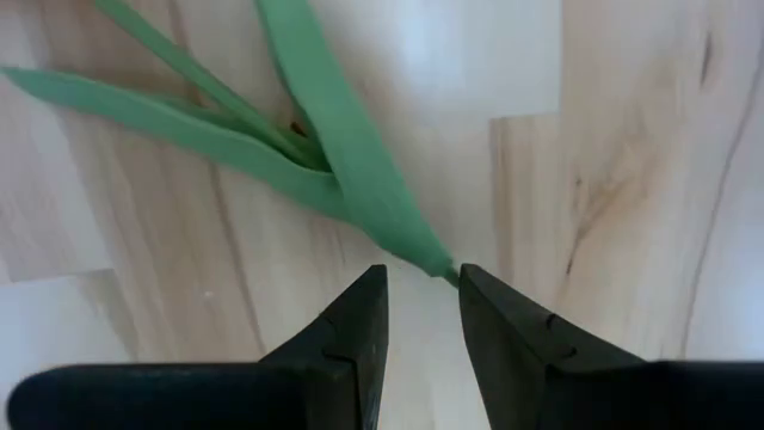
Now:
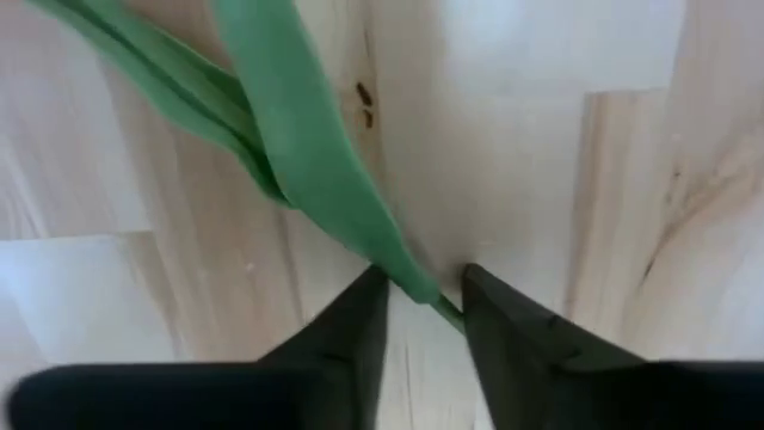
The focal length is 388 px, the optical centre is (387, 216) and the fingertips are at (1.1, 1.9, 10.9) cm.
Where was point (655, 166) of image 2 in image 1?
[558, 178]
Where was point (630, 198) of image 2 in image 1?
[543, 206]
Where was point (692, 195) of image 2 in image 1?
[595, 199]
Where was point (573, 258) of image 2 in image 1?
[504, 263]
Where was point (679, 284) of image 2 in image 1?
[599, 279]
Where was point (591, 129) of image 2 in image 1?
[499, 148]
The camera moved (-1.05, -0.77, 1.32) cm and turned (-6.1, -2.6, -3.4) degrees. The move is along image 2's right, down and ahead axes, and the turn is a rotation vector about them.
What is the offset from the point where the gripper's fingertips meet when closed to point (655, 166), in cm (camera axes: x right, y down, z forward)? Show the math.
Same point in image 1: (558, 178)
Lens distortion: small
Without the rotation = (558, 178) rotated by (6.1, 2.6, 3.4) degrees = (586, 146)
Disparity in x = 586 - 655 = -69 px
Pixels from centre = 586 - 387 = 199 px
Depth = (focal length * move right - pixels from centre * move ahead) / disparity = (388 * (-1.05) - 199 * 1.32) / (-69) = (-407.4 - 262.68) / (-69) = -670.08 / (-69) = 9.7 cm
Right of the camera = (x - centre x) * depth / focal length = (655 - 387) * 9.7 / 388 = 6.7 cm
Down from the camera = (y - centre y) * depth / focal length = (166 - 216) * 9.7 / 388 = -1.2 cm
Offset = (right, down, depth) - fingertips = (6.7, -1.2, 9.7) - (1.1, 1.9, 10.9) = (5.6, -3.1, -1.2) cm
Between the fingers? no
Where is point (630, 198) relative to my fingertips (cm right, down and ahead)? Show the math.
Same point in image 1: (543, 206)
Lens distortion: small
Without the rotation = (543, 206) rotated by (6.1, 2.6, 3.4) degrees = (567, 174)
Disparity in x = 567 - 630 = -63 px
Pixels from centre = 567 - 387 = 180 px
Depth = (focal length * move right - pixels from centre * move ahead) / disparity = (388 * (-1.05) - 180 * 1.32) / (-63) = (-407.4 - 237.6) / (-63) = -645 / (-63) = 10.2 cm
Right of the camera = (x - centre x) * depth / focal length = (630 - 387) * 10.2 / 388 = 6.4 cm
Down from the camera = (y - centre y) * depth / focal length = (198 - 216) * 10.2 / 388 = -0.5 cm
Offset = (right, down, depth) - fingertips = (6.4, -0.5, 10.2) - (1.1, 1.9, 10.9) = (5.3, -2.4, -0.7) cm
Between the fingers? no
